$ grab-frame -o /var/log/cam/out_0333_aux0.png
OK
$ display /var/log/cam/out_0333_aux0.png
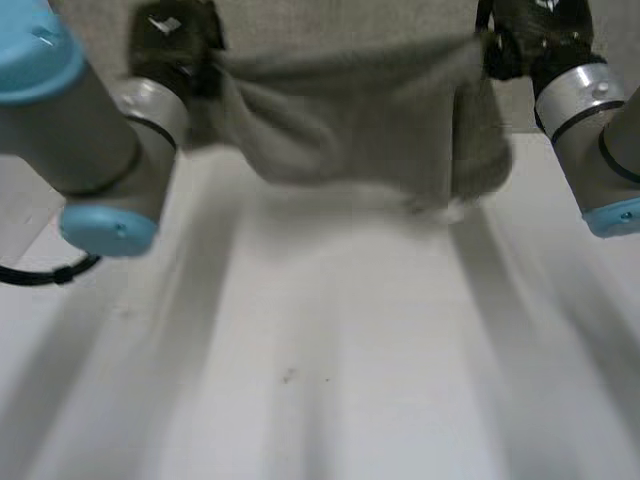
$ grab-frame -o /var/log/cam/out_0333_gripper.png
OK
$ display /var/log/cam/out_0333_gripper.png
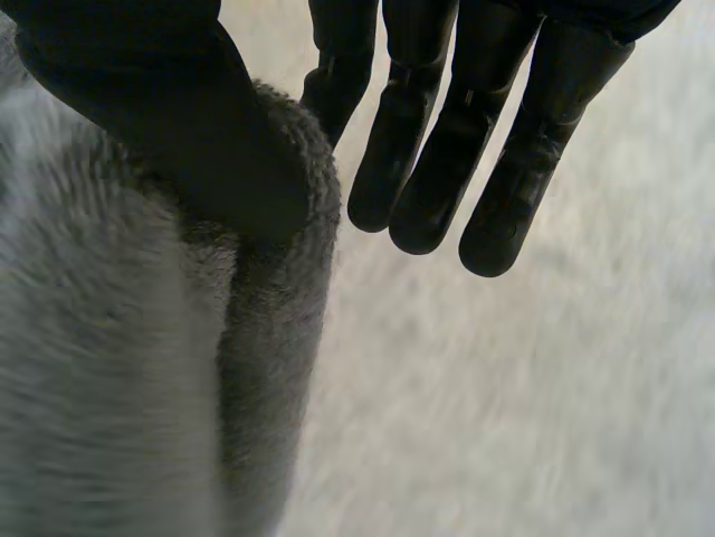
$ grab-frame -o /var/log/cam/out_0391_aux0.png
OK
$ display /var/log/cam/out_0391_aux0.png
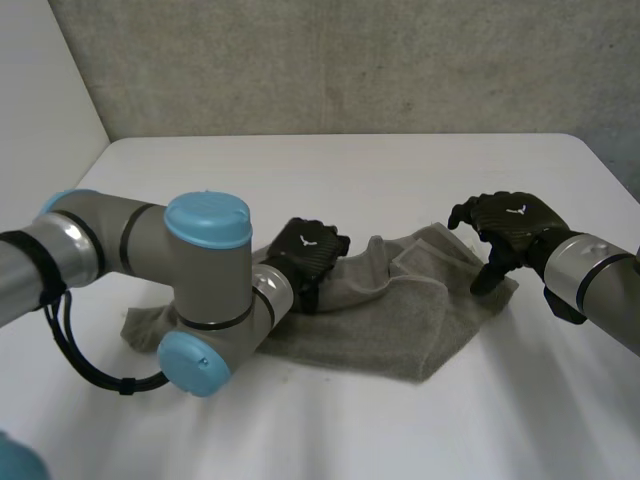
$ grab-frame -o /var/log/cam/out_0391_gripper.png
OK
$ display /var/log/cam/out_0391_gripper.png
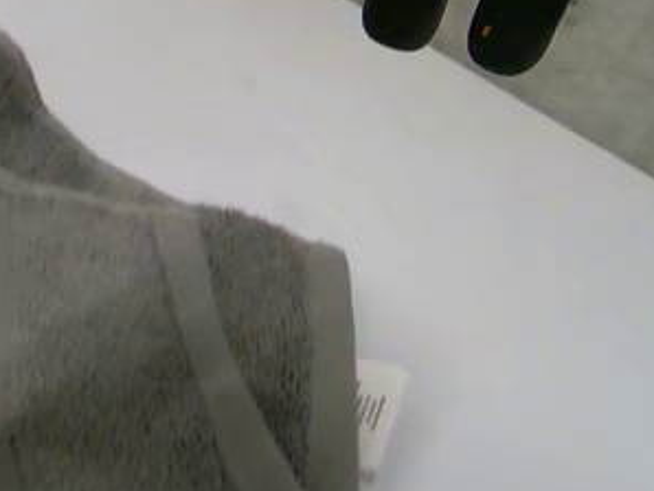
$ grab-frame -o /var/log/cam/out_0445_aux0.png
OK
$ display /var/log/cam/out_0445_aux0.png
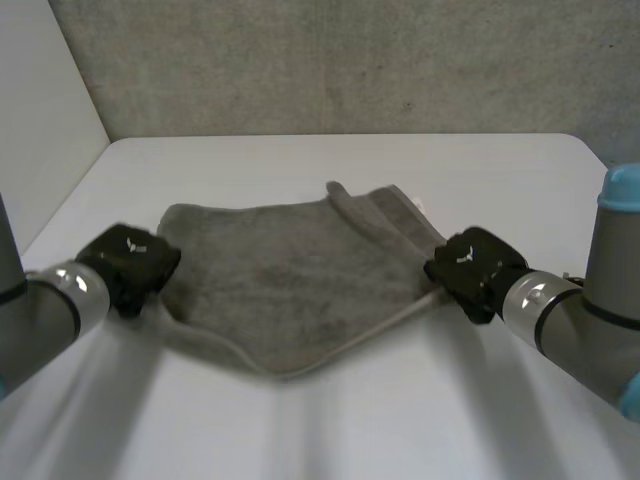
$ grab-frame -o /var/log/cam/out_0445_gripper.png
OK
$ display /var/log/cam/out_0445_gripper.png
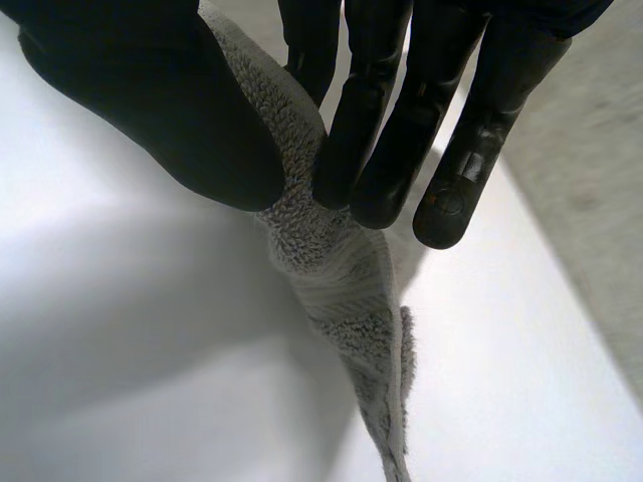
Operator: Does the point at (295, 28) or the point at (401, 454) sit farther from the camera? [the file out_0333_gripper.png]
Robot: the point at (295, 28)
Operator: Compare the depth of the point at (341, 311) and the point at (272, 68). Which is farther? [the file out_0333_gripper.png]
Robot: the point at (272, 68)
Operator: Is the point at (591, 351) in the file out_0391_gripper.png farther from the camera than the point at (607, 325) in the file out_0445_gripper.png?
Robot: no
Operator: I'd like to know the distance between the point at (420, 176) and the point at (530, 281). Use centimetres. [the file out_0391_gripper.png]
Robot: 9.0 centimetres
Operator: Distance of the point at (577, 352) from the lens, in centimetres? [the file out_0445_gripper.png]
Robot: 52.8 centimetres
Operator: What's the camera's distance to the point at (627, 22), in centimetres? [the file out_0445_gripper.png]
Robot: 52.4 centimetres
